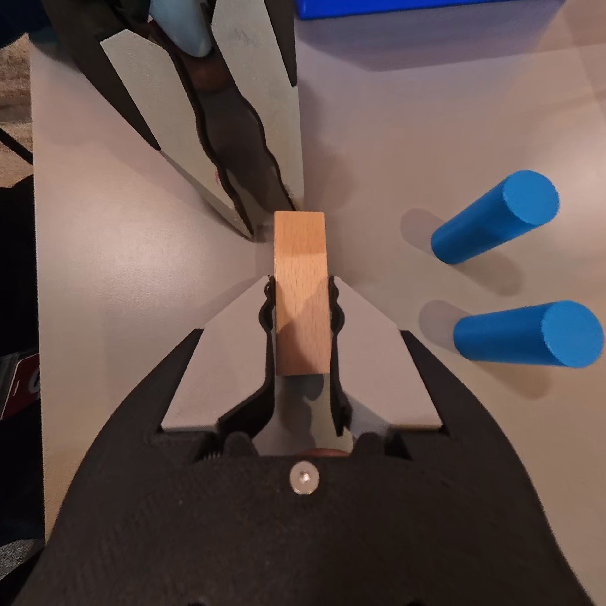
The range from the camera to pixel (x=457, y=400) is 69 mm.
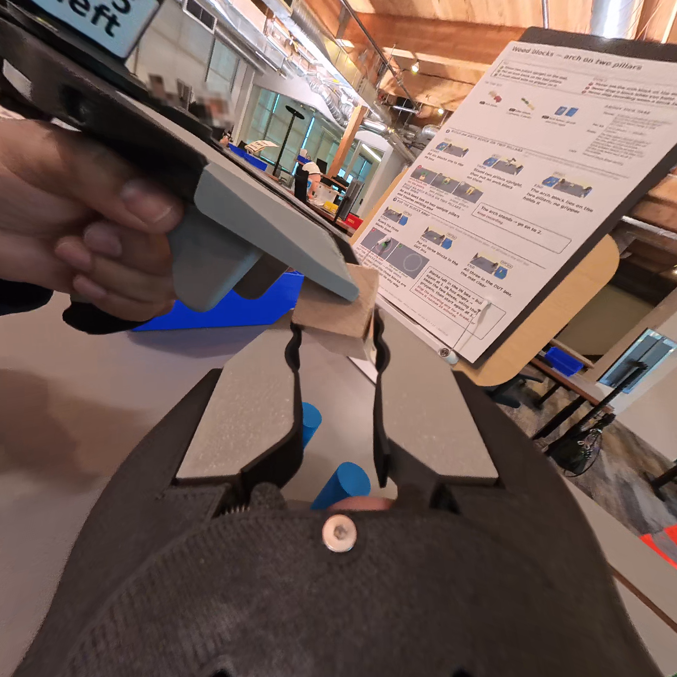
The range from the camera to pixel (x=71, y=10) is 112 mm.
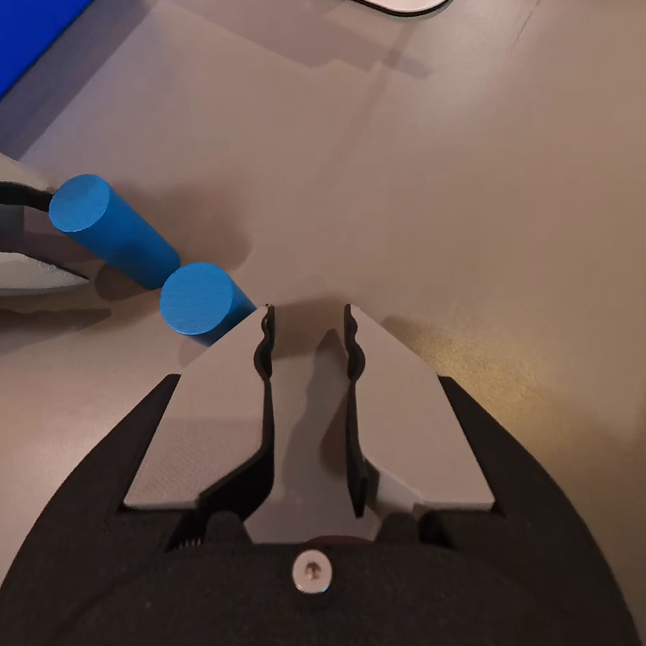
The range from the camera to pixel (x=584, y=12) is 226 mm.
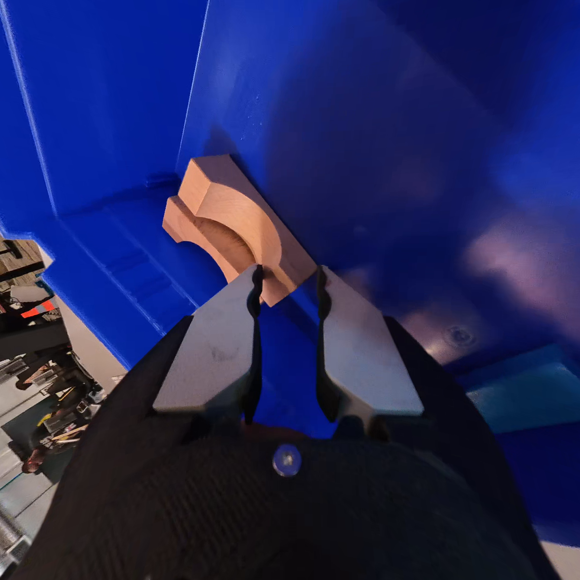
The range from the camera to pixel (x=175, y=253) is 177 mm.
